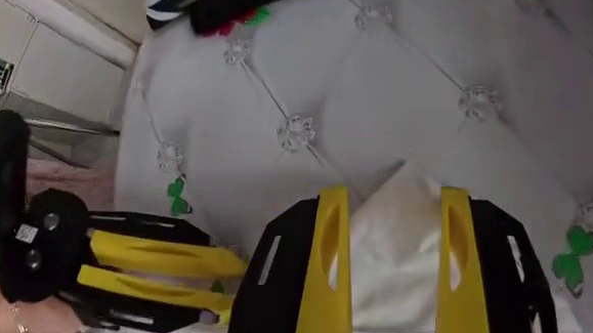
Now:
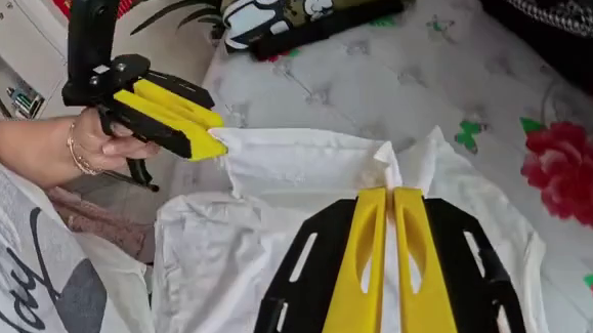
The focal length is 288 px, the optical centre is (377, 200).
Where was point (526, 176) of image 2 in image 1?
out of view
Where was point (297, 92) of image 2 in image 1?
[264, 111]
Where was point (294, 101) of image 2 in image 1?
[257, 134]
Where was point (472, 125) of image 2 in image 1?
[583, 237]
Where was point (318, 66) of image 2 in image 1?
[300, 50]
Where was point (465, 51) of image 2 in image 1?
[579, 51]
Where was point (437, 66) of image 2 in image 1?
[533, 78]
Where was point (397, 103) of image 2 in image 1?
[456, 169]
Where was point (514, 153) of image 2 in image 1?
out of view
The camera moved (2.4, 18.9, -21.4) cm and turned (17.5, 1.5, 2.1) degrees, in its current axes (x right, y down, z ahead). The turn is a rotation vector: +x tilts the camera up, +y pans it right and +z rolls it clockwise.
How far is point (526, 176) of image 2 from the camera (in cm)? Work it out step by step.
Match in image 1: out of view, so can't triangulate
Depth: about 35.2 cm
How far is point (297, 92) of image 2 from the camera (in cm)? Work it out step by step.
Match in image 1: (264, 111)
Lens distortion: too large to triangulate
Depth: about 47.6 cm
